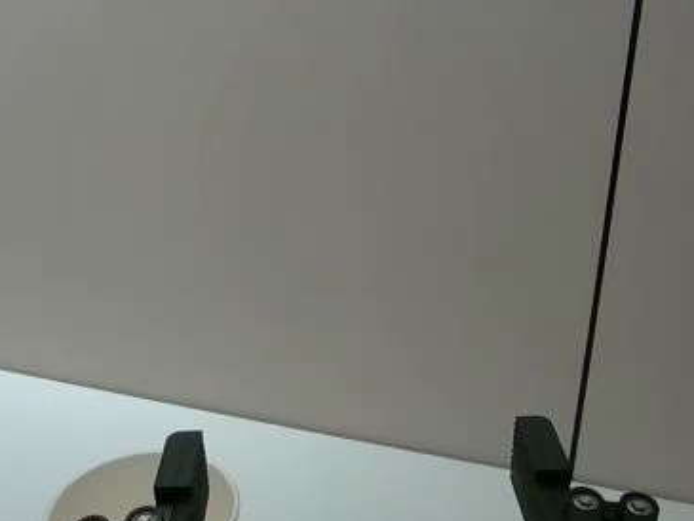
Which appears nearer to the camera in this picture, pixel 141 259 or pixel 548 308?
pixel 548 308

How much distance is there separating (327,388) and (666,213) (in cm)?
30.0

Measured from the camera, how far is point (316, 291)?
1.991ft

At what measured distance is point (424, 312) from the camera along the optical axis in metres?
0.588

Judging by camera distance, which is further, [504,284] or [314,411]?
[314,411]

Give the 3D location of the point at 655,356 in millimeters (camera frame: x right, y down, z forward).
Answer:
(226, 70, 549)

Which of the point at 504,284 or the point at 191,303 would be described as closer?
the point at 504,284

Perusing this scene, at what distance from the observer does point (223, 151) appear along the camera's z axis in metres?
0.588

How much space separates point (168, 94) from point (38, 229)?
183 millimetres

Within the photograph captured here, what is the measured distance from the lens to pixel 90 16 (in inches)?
22.76

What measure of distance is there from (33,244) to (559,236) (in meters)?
0.451

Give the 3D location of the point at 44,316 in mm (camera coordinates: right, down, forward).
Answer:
(-277, 51, 688)

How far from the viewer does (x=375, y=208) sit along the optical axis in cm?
57.0

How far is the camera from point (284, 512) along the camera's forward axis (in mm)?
570

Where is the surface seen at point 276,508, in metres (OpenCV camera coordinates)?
(-0.053, 0.187, 0.574)

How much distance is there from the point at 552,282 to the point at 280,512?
266 millimetres

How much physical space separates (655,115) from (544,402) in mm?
232

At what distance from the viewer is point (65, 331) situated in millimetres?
688

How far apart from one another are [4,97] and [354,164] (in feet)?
1.004

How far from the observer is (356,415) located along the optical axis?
2.080 feet

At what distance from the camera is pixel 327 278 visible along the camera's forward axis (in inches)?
23.63
